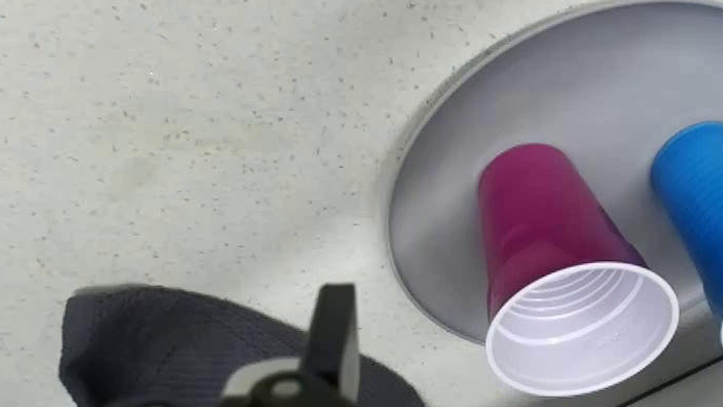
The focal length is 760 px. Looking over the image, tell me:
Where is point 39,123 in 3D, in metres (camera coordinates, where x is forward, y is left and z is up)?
(0.392, 0.159, 0.039)

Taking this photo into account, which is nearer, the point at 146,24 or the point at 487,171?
the point at 146,24

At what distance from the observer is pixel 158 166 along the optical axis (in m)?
0.41

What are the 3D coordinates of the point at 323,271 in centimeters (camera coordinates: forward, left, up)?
(47.7, 2.3, -4.3)

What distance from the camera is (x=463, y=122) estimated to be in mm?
410

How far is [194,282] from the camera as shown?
0.47m

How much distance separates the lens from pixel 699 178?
1.311 feet

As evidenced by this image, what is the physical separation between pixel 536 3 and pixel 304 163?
0.15 meters

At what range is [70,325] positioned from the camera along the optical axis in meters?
0.44

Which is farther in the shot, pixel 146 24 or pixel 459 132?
pixel 459 132

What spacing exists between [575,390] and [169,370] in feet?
0.87

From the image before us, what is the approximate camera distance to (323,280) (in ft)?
1.58

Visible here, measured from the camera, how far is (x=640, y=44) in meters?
0.39

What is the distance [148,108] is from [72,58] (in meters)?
0.04

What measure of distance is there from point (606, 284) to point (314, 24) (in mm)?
204

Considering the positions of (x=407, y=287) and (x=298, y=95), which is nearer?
(x=298, y=95)

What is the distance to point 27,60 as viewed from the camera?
369 millimetres
